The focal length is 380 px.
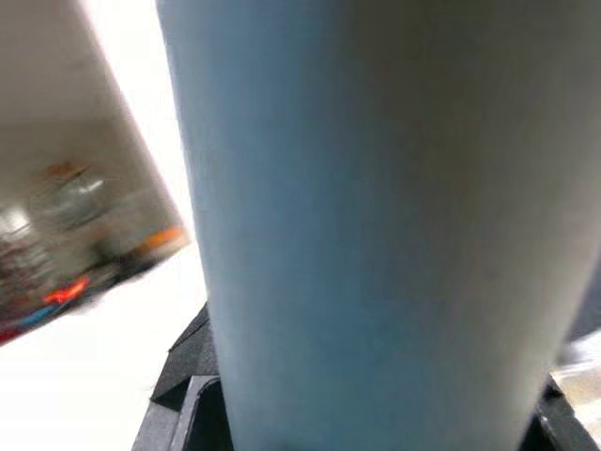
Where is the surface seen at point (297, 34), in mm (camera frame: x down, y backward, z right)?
(-18, -36, 0)

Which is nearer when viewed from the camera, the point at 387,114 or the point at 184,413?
the point at 387,114

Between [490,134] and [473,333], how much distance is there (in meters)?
0.03

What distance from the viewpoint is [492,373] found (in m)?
0.05

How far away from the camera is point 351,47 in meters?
0.04

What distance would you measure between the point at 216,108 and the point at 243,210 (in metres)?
0.01

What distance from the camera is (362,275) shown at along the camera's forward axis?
4.5 centimetres

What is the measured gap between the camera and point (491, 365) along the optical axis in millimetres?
52

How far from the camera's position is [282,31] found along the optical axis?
0.04 metres

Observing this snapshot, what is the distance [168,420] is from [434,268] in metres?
0.05

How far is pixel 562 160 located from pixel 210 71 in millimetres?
39

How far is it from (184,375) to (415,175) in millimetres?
54

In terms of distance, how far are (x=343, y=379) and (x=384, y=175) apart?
0.099 feet

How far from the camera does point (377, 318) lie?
0.157 feet

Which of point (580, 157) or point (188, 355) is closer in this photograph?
point (580, 157)

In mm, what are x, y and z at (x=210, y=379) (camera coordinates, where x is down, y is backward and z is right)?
(28, -67, -16)

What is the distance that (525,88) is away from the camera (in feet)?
0.12

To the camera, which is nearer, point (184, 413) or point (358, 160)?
point (358, 160)

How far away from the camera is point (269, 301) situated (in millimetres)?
51

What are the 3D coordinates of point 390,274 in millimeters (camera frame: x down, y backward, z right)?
(6, -45, 11)

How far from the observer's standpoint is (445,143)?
38 mm
